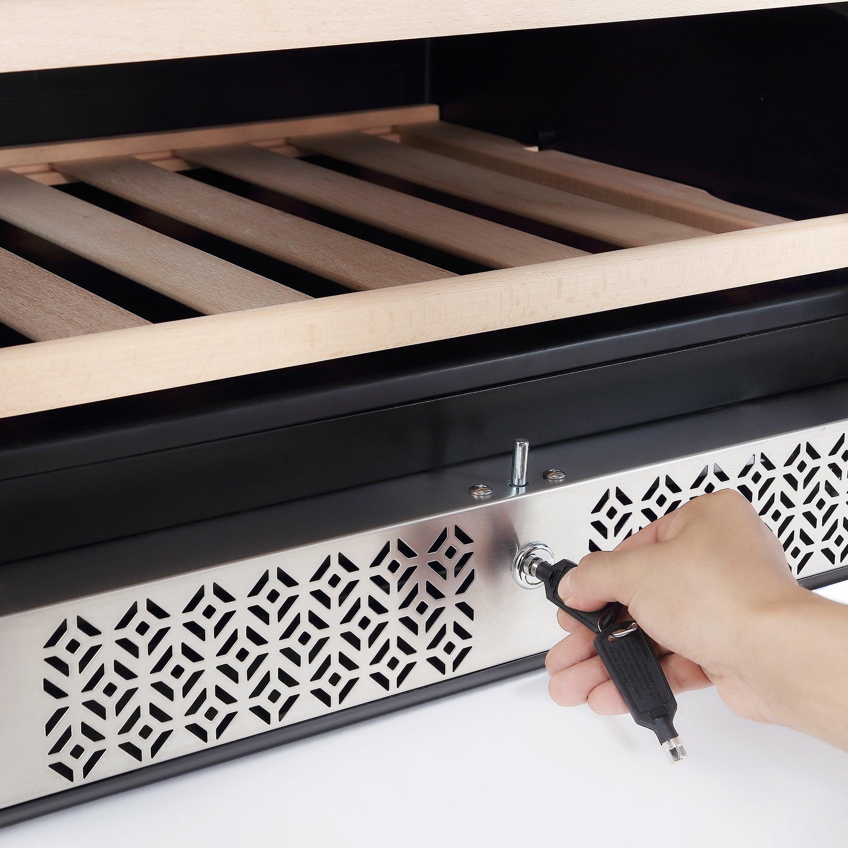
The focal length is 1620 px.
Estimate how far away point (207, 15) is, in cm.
62.6
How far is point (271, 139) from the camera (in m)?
1.185
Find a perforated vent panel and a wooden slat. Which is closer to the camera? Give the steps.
Perforated vent panel: pixel (253, 651), depth ≈ 76.6 cm
Wooden slat: pixel (500, 190), depth ≈ 102.3 cm
Compare the depths: 76.6 < 102.3
Closer: perforated vent panel
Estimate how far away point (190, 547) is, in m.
0.752
